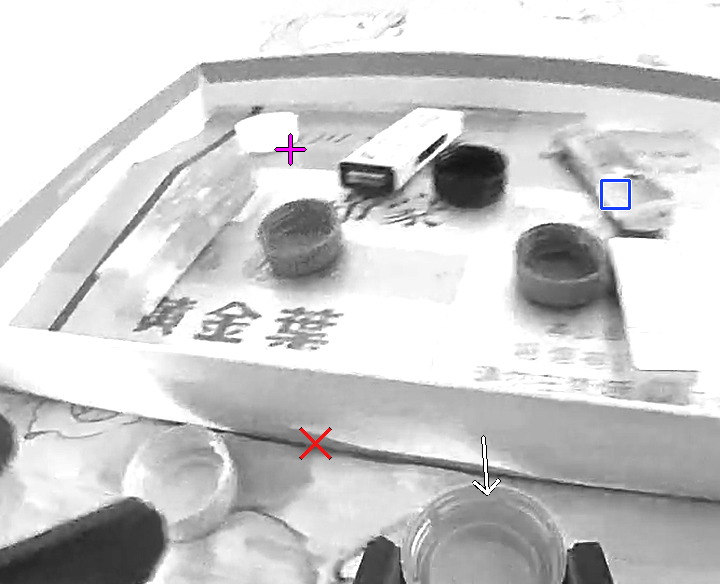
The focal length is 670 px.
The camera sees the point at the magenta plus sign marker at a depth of 32 cm.
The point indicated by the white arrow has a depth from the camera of 12 cm.
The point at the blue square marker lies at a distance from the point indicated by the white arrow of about 15 cm.
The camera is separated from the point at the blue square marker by 23 cm.
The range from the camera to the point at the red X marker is 17 cm.
